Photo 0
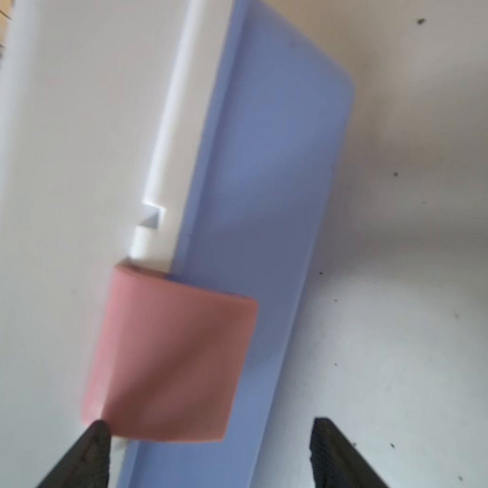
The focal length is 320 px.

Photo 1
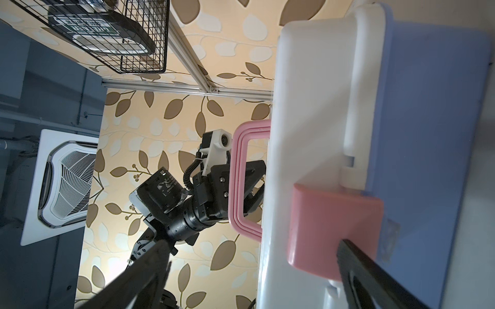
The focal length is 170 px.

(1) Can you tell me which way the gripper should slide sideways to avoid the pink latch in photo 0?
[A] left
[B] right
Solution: B
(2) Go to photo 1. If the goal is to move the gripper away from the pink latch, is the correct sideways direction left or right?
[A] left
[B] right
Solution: A
